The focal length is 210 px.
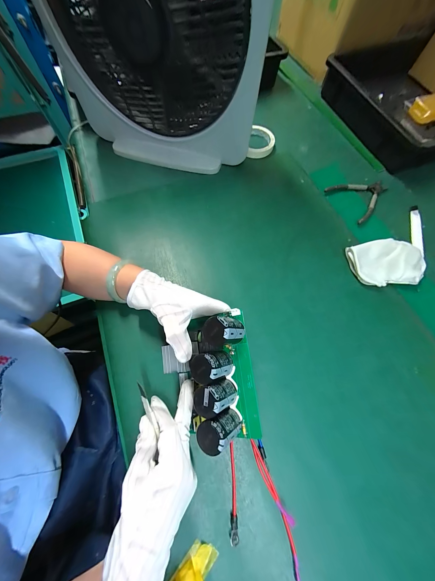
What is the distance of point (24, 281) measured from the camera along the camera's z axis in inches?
9.71

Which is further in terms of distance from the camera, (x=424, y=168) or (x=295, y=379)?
(x=424, y=168)

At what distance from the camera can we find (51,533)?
26.8 cm

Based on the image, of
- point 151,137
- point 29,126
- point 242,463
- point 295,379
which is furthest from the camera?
point 29,126

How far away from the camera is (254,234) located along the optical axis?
0.42 meters

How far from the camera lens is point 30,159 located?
0.60m

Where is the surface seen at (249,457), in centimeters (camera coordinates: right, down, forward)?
(4.4, 23.1, 28.2)

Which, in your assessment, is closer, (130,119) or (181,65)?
(181,65)

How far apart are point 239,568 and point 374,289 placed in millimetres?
449

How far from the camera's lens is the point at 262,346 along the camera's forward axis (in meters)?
0.34

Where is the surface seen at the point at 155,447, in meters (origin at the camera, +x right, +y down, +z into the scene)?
(-0.073, 0.187, 0.239)

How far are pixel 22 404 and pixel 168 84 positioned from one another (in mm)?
513

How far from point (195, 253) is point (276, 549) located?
1.434ft

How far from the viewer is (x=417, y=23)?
57.2cm

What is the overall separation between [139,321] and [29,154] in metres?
0.67

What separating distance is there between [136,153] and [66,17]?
19.4cm

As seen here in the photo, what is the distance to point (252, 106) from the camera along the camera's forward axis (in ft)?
1.31

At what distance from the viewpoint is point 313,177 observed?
20.35 inches

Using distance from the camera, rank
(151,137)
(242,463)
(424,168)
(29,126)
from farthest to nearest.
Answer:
(29,126) > (424,168) > (151,137) > (242,463)

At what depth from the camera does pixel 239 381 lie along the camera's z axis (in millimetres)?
272

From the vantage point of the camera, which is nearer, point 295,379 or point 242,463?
point 242,463

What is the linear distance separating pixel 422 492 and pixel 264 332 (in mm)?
283

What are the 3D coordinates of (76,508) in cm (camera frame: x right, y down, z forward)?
(-21.5, 33.1, 30.0)
